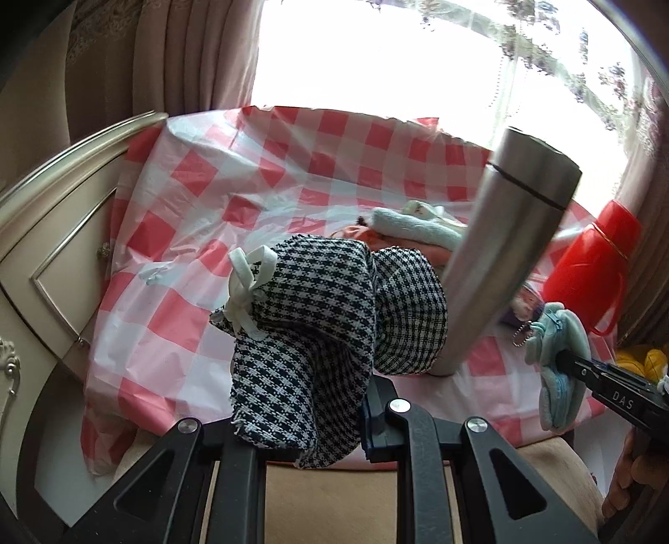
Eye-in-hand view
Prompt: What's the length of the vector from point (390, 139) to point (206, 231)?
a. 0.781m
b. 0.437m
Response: b.

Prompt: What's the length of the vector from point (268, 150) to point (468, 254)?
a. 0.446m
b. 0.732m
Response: a.

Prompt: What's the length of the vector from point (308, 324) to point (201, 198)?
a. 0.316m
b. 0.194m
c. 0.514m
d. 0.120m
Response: a.

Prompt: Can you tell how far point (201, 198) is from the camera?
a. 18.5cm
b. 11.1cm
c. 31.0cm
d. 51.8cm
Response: c.

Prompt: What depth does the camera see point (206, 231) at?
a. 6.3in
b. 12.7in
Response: b.

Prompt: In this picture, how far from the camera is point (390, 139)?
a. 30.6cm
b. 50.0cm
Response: b.

